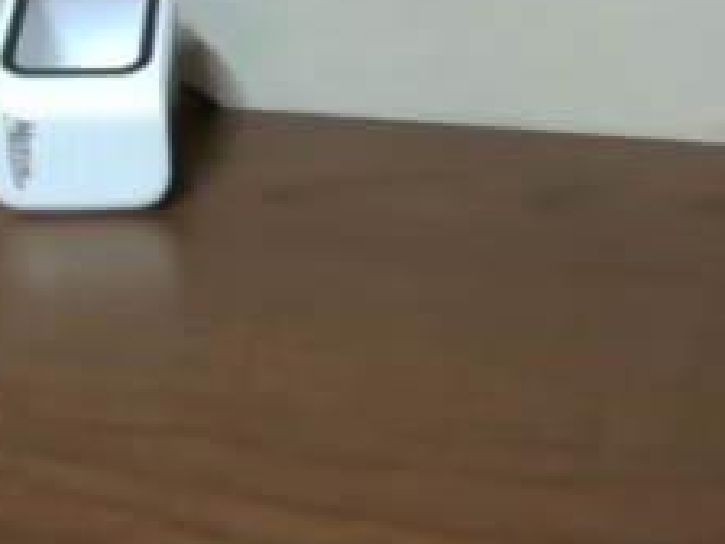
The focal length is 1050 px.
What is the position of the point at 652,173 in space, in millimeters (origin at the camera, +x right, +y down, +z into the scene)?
(154, -52, 551)

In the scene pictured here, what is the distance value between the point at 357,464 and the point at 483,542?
0.054m

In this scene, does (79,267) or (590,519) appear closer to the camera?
(590,519)

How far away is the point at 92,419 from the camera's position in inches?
14.96

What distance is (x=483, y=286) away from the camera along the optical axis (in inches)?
17.88

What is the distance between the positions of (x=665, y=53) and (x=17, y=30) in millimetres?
337

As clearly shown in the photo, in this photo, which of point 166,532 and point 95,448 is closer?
point 166,532

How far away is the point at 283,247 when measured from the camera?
485 mm

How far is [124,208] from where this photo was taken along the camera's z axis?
512 millimetres

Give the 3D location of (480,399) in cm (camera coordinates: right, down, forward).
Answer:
(4.4, 4.7, 38.7)

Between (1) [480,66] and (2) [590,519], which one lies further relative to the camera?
(1) [480,66]

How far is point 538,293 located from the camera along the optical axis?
0.451 metres

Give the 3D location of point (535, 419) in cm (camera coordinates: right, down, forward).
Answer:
(6.3, 5.3, 37.7)

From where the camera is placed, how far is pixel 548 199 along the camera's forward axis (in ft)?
1.732

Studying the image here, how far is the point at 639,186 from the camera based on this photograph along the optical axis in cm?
53.9

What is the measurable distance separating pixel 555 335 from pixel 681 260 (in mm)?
90

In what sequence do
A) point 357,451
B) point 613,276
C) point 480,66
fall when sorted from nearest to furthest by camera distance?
point 357,451 → point 613,276 → point 480,66

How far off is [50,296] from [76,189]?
6.9cm

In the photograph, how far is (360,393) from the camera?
391mm

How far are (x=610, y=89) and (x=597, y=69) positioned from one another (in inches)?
0.54

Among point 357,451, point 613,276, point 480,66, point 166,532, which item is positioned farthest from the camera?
point 480,66

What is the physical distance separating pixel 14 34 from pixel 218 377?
8.77 inches

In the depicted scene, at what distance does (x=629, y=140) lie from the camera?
0.588 metres
